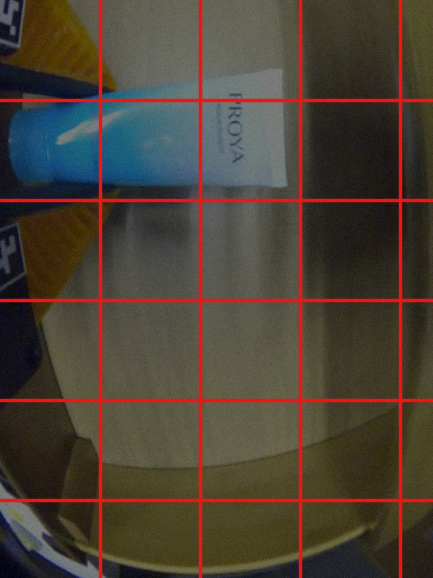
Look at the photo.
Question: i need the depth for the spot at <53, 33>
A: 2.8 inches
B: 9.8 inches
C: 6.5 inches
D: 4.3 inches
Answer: A

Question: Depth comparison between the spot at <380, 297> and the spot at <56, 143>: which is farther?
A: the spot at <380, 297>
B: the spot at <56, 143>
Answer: A

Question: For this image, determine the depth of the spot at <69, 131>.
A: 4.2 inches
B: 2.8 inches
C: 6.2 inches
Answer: A

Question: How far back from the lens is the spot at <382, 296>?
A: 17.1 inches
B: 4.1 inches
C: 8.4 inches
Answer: C

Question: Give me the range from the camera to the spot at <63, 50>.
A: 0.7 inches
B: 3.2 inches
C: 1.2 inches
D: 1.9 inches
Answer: B

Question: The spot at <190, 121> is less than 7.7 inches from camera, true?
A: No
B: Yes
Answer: B

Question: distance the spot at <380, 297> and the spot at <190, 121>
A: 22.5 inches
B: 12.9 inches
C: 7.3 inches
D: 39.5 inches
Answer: C

